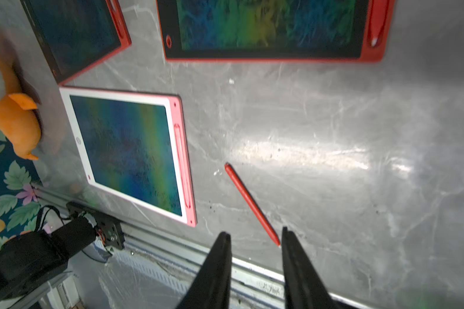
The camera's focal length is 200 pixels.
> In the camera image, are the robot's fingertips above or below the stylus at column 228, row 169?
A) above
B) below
B
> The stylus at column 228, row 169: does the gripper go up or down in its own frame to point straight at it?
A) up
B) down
B
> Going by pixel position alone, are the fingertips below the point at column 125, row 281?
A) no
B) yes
A
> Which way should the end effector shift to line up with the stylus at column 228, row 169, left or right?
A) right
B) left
B
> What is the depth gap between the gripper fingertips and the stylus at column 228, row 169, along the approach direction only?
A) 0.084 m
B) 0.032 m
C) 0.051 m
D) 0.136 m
D
